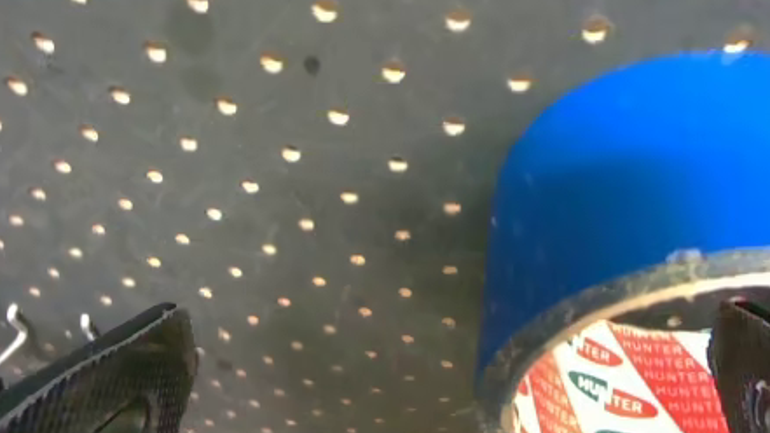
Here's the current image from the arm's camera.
- Compared with the spot now at the image centre, does the pegboard seen at 247,25 slip out of the picture later or earlier when the camera turns left?
- Later.
- Would turning the camera to the right make the pegboard seen at 247,25 drift toward the edge of the frame?
- Yes.
- After a top-bottom mirror of this image, would the tape roll seen at 718,182 sit in the right or left half?
- Right.
